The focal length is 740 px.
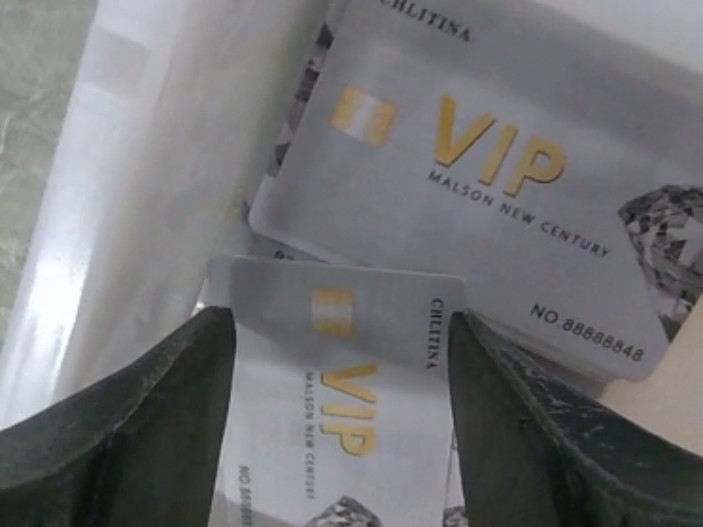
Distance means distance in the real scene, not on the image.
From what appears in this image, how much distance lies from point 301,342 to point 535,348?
0.048m

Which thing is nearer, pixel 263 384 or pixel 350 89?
pixel 350 89

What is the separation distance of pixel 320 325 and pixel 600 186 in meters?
0.061

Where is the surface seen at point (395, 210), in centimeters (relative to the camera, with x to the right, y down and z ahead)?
(0.9, -1.0, 14.4)

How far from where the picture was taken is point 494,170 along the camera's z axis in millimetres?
140

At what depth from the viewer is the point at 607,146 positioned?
5.39 inches

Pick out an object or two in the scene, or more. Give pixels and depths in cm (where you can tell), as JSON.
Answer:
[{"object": "white tray", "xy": [180, 6]}, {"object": "silver credit card", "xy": [348, 424], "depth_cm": 16.2}]

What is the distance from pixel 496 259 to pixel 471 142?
0.079 ft

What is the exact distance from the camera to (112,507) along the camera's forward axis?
0.072 meters

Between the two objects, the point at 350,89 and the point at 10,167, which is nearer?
the point at 350,89

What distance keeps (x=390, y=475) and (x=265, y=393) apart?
1.34 inches

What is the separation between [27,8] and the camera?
6.40 inches

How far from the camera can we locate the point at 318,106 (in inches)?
5.41

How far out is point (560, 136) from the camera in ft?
0.449

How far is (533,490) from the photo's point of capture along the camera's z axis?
0.239 ft

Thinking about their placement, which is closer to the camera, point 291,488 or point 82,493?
point 82,493

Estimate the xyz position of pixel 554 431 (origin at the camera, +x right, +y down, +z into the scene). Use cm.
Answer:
(2.4, 1.9, 8.7)

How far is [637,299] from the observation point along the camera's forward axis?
0.148 m
